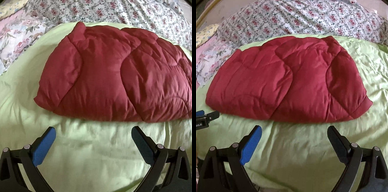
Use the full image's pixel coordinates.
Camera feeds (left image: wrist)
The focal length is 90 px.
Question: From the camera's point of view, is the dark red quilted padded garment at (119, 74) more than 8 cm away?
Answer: Yes

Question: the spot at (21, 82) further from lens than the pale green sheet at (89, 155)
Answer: Yes

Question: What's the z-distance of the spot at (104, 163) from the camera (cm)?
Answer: That's 13.0 cm.

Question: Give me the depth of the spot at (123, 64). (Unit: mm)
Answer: About 153 mm.

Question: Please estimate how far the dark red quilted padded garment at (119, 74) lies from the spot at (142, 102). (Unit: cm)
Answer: I get 5.8 cm.

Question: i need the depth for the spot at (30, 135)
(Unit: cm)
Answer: Maybe 15.6 cm.

